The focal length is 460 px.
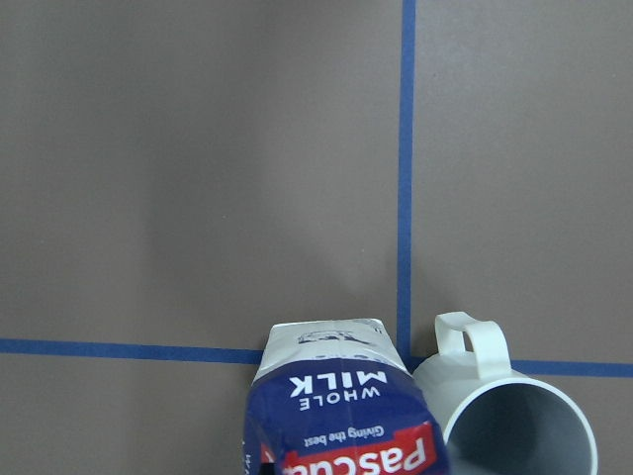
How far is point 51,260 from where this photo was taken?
32.2 centimetres

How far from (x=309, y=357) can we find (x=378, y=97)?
0.703 feet

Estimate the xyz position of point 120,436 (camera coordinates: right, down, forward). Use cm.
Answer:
(-13.6, 13.6, 31.8)

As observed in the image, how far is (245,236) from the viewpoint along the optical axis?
1.073ft

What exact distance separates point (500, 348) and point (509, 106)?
0.610ft

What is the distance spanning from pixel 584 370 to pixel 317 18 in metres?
0.320

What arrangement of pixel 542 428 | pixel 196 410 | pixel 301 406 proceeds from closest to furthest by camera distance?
pixel 301 406
pixel 542 428
pixel 196 410

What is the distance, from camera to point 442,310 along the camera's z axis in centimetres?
32.9

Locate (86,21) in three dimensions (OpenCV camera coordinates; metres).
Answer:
(-0.166, -0.158, 0.330)

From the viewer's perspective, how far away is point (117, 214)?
325 millimetres

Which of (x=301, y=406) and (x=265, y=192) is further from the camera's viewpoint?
(x=265, y=192)

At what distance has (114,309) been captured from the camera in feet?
1.055

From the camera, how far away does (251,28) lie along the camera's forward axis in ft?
1.095

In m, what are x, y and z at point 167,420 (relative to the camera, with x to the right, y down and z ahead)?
(-0.104, 0.125, 0.319)

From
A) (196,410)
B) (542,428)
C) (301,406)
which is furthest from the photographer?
(196,410)

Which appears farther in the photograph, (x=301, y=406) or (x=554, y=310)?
(x=554, y=310)

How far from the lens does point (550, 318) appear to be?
1.087 feet

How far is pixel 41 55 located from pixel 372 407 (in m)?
0.334

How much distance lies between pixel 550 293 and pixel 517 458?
0.117 meters

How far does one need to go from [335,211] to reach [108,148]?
0.550 ft

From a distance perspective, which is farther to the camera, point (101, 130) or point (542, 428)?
point (101, 130)

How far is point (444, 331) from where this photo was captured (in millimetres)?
301

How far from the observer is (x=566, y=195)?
336mm
